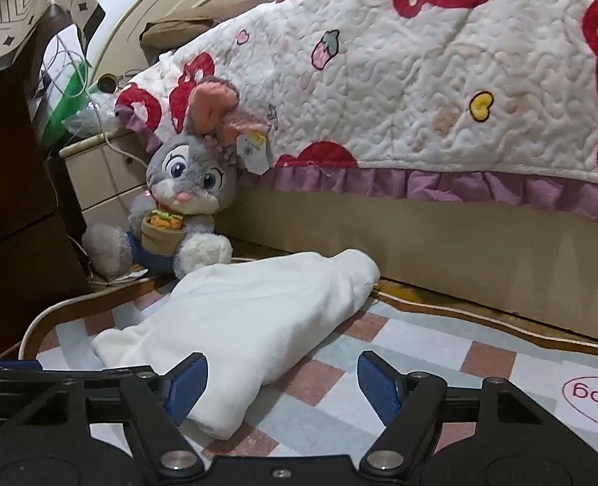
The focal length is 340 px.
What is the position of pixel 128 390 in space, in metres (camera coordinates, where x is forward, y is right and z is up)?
(0.078, -0.045, -0.038)

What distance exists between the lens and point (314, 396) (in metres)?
0.410

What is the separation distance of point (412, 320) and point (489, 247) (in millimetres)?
167

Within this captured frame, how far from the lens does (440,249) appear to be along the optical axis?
534 mm

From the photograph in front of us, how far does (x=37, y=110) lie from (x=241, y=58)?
511 mm

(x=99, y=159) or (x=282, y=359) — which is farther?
(x=99, y=159)

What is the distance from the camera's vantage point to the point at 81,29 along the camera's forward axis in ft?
1.291

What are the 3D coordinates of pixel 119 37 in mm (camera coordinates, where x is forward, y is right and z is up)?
(919, -593, 721)

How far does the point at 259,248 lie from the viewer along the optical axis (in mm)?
850

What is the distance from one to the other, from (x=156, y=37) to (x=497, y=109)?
1027 mm

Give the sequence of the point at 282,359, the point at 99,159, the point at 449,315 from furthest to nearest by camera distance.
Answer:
the point at 99,159 → the point at 449,315 → the point at 282,359

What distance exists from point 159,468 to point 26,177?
63.2 cm

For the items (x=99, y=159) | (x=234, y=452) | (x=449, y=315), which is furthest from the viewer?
(x=99, y=159)

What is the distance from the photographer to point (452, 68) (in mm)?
399

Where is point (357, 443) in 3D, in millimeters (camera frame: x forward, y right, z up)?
(334, 67, -218)

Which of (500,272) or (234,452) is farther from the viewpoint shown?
(500,272)

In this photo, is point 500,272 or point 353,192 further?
point 353,192

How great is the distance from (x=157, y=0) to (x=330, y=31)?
2.903ft

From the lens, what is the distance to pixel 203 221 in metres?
0.736

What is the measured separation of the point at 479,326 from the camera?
1.536ft

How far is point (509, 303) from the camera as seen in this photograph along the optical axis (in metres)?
0.474

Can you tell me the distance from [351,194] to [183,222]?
0.352 metres

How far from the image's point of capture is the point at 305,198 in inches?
27.36
